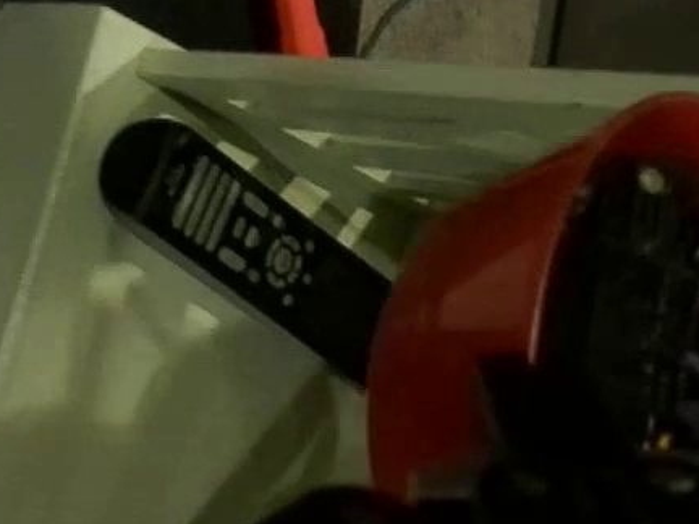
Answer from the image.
the red bowl at pixel (468, 291) compared to point (481, 173), nearer ... red bowl at pixel (468, 291)
depth of point (667, 283) (mm) ... 204
distance to point (138, 138) minus distance to point (449, 384) (mm) ... 354
farther object (point (104, 60) | point (316, 458)) ... point (316, 458)
